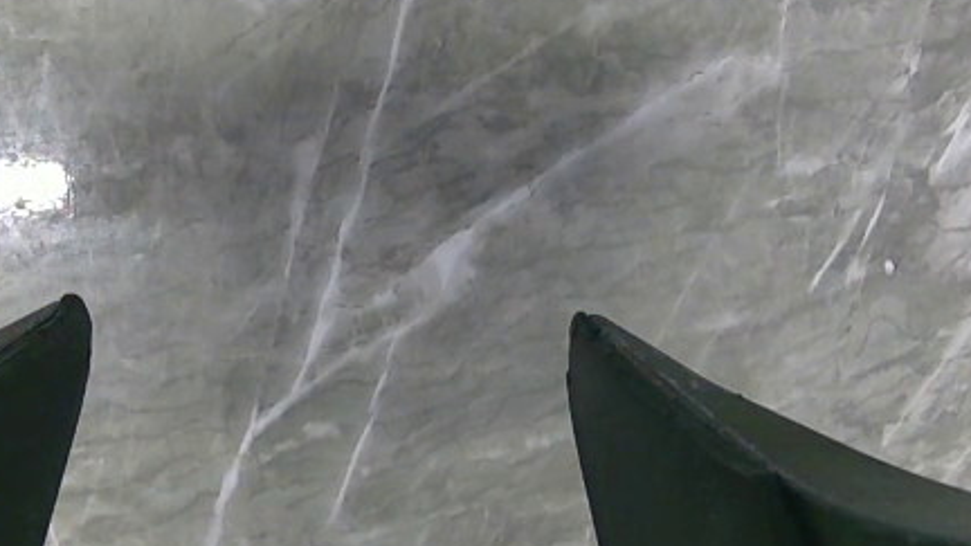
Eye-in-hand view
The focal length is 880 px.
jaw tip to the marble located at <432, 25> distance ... 78 millimetres.
